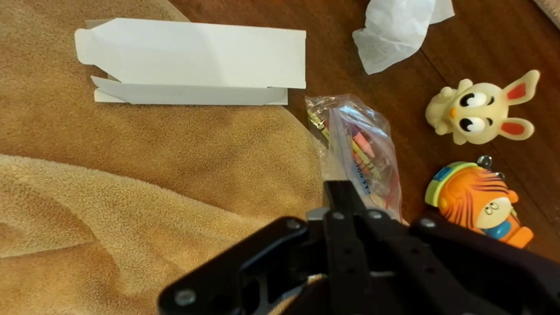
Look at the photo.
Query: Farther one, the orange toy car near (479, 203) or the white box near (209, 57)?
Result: orange toy car
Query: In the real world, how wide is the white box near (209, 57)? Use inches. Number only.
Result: 3
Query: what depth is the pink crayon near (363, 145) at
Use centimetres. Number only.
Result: 36
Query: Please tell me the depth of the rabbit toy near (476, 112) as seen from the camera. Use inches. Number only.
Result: 12
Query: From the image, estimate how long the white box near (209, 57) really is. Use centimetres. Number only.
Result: 20
